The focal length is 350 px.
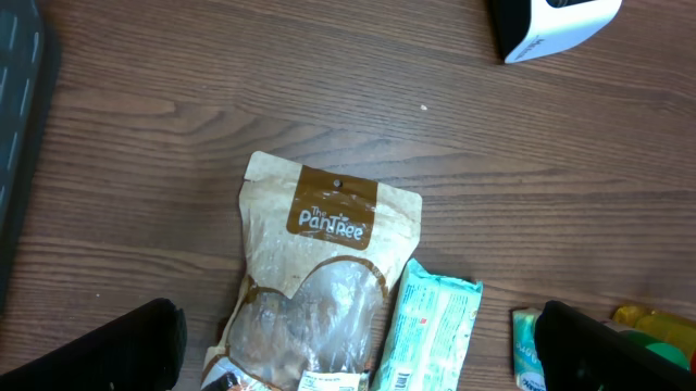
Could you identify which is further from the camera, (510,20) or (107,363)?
(510,20)

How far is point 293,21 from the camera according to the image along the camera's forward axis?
0.31m

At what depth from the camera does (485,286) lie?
0.34m

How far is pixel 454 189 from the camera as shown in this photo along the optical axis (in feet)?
1.10

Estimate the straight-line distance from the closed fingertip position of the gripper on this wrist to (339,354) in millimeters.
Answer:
213

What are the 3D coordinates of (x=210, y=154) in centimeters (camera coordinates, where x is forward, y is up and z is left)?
(29.7, 3.5, 11.7)

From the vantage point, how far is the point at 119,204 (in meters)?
0.28

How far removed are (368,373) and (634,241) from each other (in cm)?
31.4

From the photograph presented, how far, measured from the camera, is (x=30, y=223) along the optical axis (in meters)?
0.27

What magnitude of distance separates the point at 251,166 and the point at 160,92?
9.6 cm

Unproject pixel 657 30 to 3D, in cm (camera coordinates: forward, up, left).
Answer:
(37.5, 17.7, -33.0)

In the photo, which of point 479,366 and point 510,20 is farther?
point 479,366

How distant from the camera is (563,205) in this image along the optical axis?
356 mm

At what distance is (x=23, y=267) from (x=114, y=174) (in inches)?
3.88

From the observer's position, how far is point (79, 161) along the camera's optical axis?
280 mm

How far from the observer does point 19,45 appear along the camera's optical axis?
0.768 ft

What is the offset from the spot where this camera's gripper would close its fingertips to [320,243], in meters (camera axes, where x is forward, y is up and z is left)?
(0.187, -0.004, 0.022)

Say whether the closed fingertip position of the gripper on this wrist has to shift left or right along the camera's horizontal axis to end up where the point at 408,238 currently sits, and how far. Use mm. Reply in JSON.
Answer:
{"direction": "right", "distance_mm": 52}

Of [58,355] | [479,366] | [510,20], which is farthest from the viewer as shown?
[479,366]

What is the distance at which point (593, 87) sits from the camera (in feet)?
1.19

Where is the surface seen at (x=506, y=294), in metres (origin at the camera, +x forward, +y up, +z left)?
(0.346, -0.097, -0.154)

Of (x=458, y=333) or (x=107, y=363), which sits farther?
(x=458, y=333)

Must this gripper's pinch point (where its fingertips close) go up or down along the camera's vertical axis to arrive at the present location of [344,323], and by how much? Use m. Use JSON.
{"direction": "down", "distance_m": 0.070}

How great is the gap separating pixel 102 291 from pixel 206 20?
0.24 metres

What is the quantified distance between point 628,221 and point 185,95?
1.484 feet

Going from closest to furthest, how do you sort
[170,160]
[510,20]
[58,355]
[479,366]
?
1. [58,355]
2. [170,160]
3. [510,20]
4. [479,366]

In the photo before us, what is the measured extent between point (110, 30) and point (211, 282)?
8.75 inches
